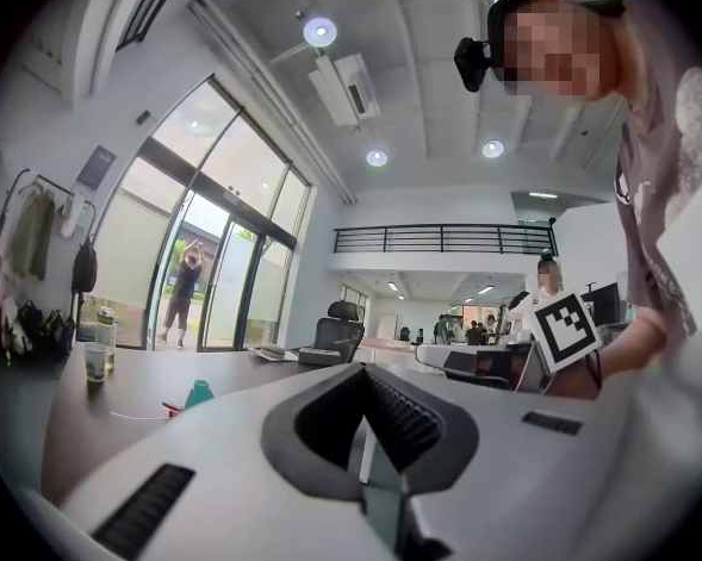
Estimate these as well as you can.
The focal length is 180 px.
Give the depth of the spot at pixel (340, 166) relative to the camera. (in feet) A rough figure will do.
Somewhere near 16 feet.
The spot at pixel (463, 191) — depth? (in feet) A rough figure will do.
The spot at pixel (463, 191) sits about 14 feet away.
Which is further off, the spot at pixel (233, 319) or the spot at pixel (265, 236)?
That's the spot at pixel (265, 236).
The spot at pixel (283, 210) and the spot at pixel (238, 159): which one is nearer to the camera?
The spot at pixel (238, 159) is closer to the camera.
